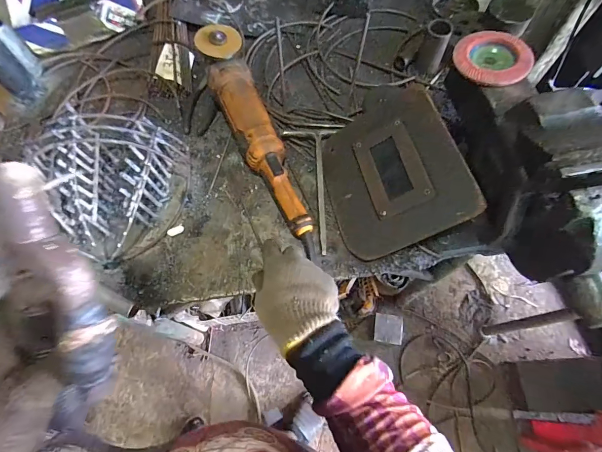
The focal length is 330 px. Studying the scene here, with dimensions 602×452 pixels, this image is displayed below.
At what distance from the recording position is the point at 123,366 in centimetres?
123.7

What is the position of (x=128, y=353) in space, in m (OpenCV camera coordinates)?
(-0.653, 0.484, 1.262)

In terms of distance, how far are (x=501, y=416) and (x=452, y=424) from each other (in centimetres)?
16.5

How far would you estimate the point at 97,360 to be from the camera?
238 millimetres

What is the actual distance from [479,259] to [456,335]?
1.043ft

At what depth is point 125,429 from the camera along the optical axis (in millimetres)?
1156

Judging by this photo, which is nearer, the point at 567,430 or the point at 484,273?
the point at 567,430

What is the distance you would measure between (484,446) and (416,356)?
335 mm

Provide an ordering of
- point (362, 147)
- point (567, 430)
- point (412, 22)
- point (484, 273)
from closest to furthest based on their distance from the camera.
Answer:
1. point (362, 147)
2. point (412, 22)
3. point (567, 430)
4. point (484, 273)

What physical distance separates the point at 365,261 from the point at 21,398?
1.231ft

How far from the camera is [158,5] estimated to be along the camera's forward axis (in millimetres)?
668

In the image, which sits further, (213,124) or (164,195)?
(213,124)

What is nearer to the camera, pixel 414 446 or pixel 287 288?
pixel 414 446

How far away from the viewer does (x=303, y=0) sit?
0.708 meters

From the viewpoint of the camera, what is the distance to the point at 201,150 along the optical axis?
1.860 feet

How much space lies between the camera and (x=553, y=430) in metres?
1.037

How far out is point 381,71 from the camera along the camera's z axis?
62.3 centimetres

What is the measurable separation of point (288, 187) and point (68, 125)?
1.003ft

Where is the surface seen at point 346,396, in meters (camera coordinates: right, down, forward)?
(0.044, 0.165, 0.323)

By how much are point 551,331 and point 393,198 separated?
1.193m

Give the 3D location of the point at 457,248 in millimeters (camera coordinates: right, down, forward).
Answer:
(216, 30, 459)

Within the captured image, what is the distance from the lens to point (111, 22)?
0.644 m

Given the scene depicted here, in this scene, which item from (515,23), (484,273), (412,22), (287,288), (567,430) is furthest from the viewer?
(484,273)
